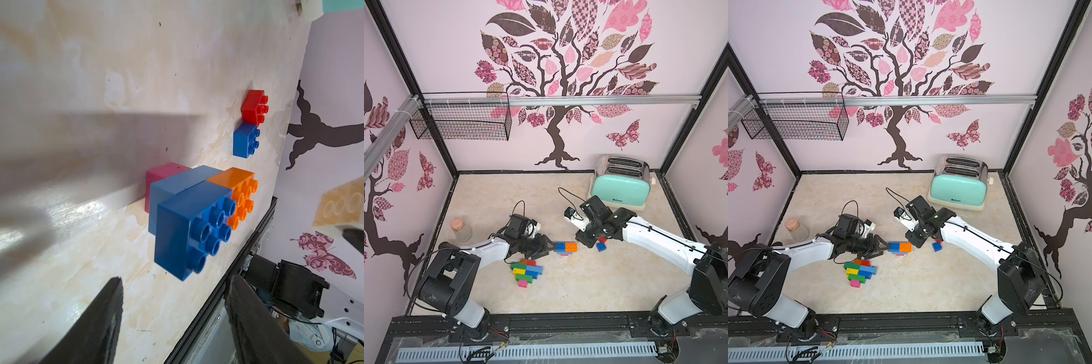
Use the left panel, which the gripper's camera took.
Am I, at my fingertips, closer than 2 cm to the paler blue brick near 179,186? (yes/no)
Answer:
no
